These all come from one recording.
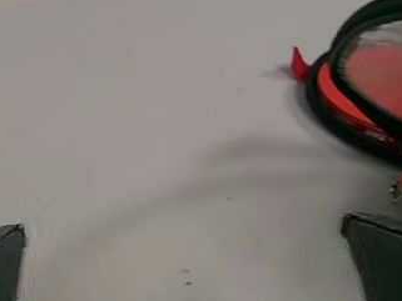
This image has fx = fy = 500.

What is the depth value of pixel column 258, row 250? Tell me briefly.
Depth: 21.0 centimetres.

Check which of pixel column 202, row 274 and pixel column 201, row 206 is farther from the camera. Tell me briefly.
Pixel column 201, row 206 lies farther out.

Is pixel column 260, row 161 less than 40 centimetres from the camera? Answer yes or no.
Yes.

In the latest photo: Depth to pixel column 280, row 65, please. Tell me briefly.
Depth: 36.4 centimetres.

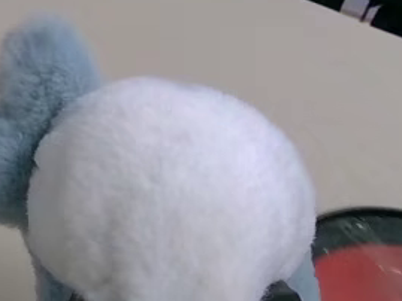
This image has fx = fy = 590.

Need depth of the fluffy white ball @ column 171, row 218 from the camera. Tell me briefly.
It's roughly 7.0 centimetres from the lens.

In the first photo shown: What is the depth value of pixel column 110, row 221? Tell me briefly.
Looks like 21.7 centimetres.

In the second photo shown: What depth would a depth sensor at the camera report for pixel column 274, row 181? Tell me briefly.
It's about 7.9 centimetres away.

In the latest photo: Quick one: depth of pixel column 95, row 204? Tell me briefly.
Roughly 7.2 centimetres from the viewpoint.

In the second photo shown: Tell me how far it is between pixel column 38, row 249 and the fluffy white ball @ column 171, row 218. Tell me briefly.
I'd say 2.1 centimetres.

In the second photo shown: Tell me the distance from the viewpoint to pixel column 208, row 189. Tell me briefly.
Its depth is about 7.2 centimetres.

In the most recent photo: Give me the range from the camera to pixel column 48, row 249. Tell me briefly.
7.4 centimetres.

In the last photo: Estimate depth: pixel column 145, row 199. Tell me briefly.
Roughly 7.1 centimetres from the viewpoint.

